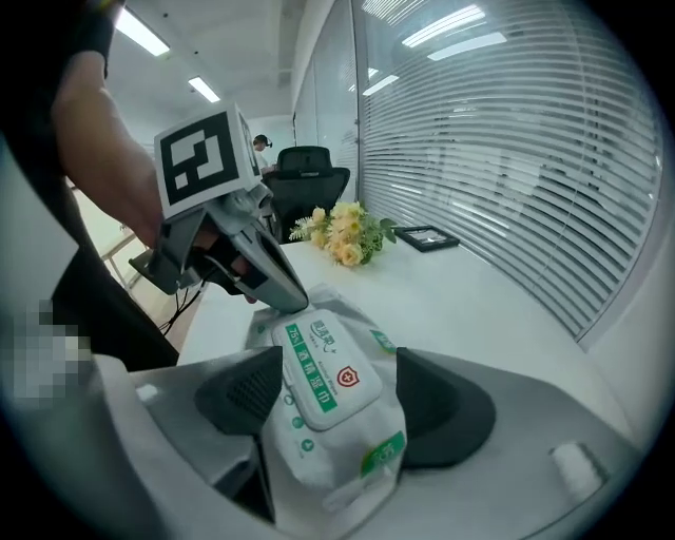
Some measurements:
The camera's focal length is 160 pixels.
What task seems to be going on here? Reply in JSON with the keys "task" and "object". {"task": "handling a pack with two grippers", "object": "pack of wipes"}
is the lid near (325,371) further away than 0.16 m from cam nope
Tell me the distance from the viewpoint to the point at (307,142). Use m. 2.255 m
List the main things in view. Grippers, wipes pack, flowers, black frame, table, office chair, blinds, people
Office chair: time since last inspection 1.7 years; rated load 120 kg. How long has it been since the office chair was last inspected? The office chair was last inspected 1.7 years ago.
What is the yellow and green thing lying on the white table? It is a bunch of flowers with green leaves.
